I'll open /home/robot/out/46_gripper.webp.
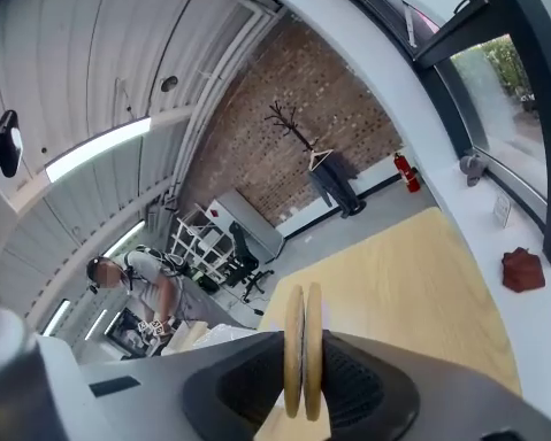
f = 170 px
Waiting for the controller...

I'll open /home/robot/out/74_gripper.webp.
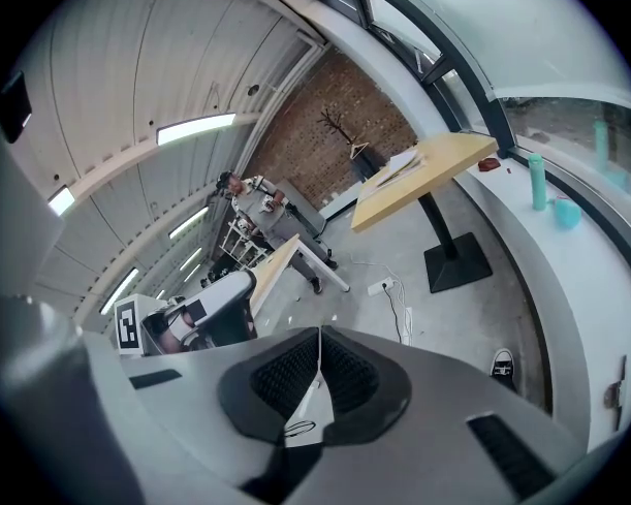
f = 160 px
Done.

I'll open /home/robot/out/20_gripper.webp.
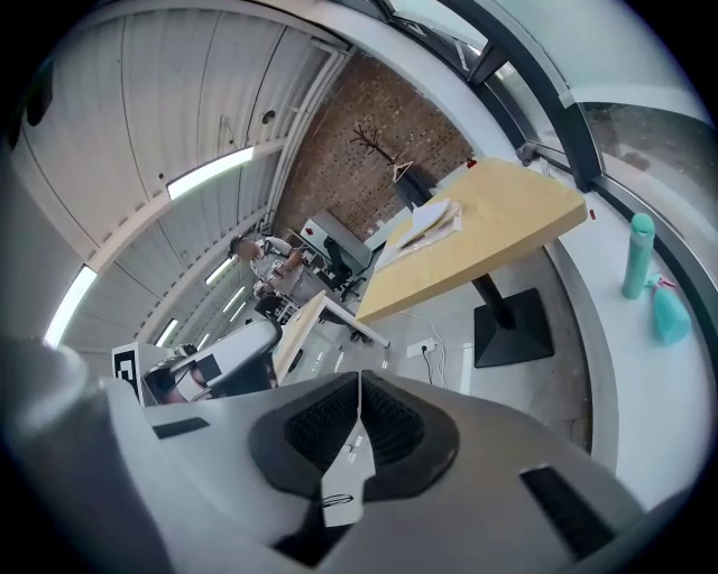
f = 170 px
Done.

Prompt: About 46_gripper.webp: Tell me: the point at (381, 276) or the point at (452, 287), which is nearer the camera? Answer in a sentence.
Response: The point at (452, 287) is nearer.

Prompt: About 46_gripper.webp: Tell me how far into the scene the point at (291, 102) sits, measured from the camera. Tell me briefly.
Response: Roughly 2.14 m from the viewpoint.

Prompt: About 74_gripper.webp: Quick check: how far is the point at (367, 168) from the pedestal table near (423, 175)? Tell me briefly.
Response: Straight line: 2.44 m.

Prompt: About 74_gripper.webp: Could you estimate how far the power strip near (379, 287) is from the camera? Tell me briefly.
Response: Close to 1.23 m.

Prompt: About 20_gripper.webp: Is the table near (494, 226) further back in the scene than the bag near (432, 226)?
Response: No

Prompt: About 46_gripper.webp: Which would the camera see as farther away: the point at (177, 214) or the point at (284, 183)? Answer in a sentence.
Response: The point at (177, 214) is deeper.

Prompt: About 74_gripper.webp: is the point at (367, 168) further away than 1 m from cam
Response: Yes

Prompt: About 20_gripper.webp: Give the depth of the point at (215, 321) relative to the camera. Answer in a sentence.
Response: The point at (215, 321) sits about 4.37 m away.

